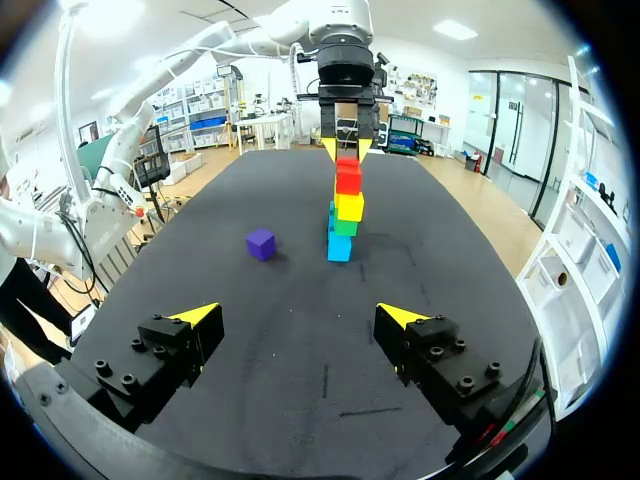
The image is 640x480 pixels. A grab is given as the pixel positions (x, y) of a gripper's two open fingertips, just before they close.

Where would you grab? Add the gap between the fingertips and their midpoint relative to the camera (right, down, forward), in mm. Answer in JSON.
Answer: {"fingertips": [[239, 248], [285, 251]], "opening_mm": 71, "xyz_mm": [-65, 25, 302]}

